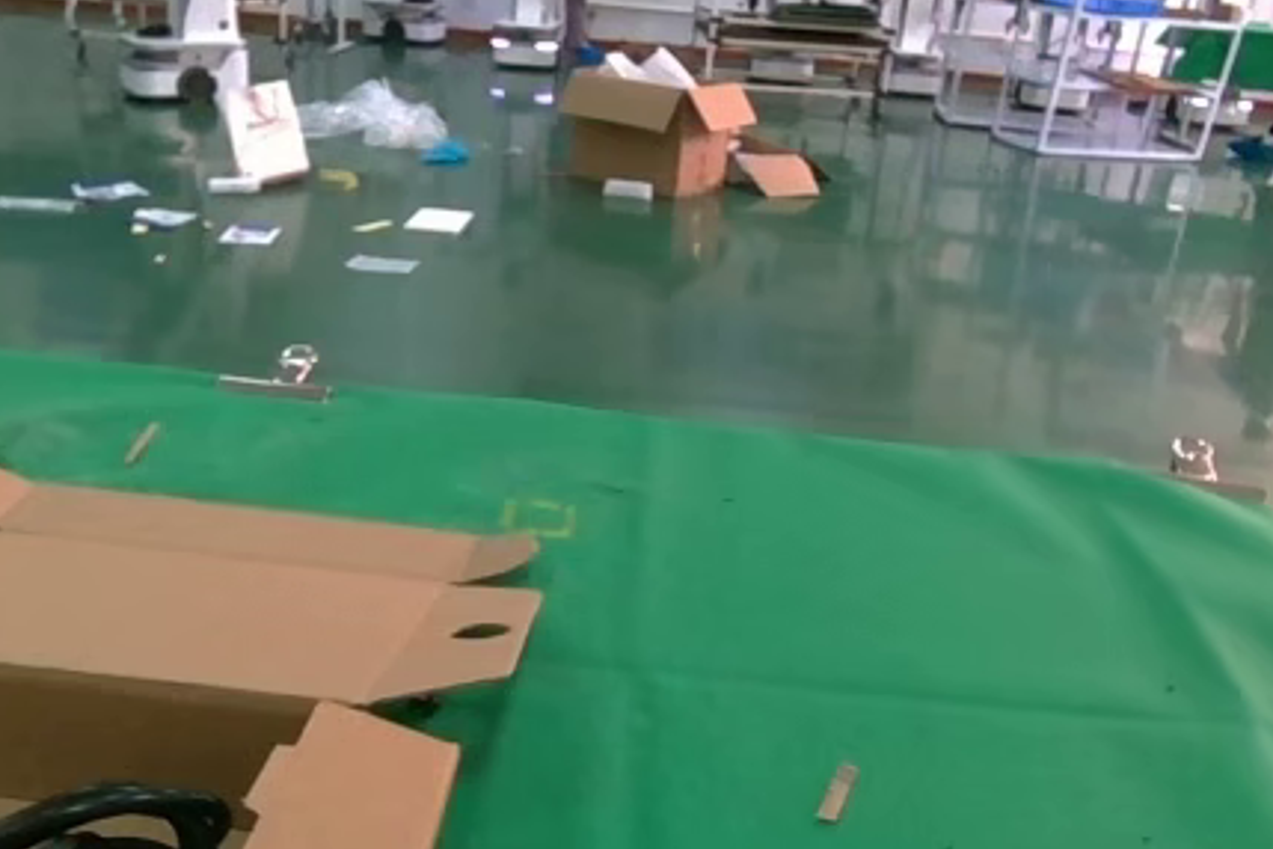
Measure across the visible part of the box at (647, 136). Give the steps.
Physical size ≈ 54.6 cm
Opposite edges: (574, 128), (727, 145)
Apparent size = √((727 − 574)² + (145 − 128)²) = 154 px
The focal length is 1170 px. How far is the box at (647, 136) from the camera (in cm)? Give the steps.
Depth = focal length × physical size ÷ apparent size = 1170 × 54.6 ÷ 154 = 414.8 cm
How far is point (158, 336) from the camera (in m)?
2.744
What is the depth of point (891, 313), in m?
3.234
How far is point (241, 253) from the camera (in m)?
3.283
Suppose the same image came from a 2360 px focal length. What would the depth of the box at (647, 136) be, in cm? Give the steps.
Depth = focal length × physical size ÷ apparent size = 2360 × 54.6 ÷ 154 = 836.7 cm
